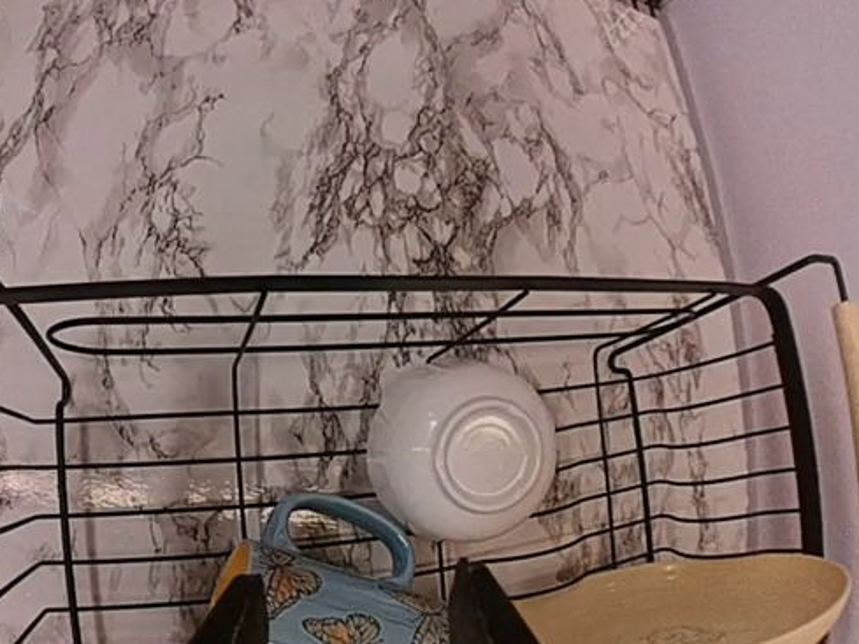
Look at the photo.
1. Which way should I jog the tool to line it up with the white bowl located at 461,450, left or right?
right
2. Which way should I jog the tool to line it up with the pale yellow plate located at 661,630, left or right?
right
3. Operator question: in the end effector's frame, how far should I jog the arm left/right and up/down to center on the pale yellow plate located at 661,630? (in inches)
right by 6.9 in, down by 8.0 in
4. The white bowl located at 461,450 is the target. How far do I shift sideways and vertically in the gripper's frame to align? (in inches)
right by 2.3 in, down by 4.6 in
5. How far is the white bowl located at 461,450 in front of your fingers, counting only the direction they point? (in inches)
6.7 in
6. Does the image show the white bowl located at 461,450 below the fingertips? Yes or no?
no
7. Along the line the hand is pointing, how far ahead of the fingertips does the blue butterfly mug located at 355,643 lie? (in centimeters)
7.8 cm
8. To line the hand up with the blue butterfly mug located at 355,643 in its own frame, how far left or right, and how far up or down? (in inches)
right by 0.1 in, down by 5.9 in
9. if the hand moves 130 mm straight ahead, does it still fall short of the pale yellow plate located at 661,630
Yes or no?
no
